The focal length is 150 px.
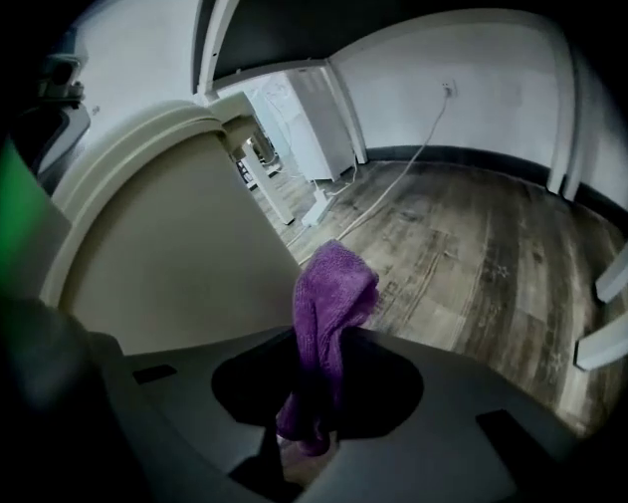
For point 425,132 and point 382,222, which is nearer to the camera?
point 382,222

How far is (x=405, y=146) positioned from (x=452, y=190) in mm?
447

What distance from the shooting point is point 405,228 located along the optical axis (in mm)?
418

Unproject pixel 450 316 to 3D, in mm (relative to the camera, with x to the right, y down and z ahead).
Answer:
(267, 127, 217)

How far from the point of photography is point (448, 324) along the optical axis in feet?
0.690

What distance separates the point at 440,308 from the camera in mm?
237

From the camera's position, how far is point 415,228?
1.315ft

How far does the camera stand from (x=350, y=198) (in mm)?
679

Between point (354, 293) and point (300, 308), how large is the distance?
3.7 centimetres

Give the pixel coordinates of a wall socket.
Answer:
(450, 88)

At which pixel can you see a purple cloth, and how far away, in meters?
(330, 305), 0.090 meters

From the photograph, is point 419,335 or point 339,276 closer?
point 339,276

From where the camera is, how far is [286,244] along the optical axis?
631 millimetres

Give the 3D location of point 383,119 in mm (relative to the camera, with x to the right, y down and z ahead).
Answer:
(394, -766, 650)

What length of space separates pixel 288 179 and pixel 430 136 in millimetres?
1291

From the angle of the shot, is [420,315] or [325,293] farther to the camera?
[420,315]

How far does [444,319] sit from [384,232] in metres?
0.298

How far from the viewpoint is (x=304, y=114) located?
649 mm

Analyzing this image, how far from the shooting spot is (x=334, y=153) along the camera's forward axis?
84.3 centimetres
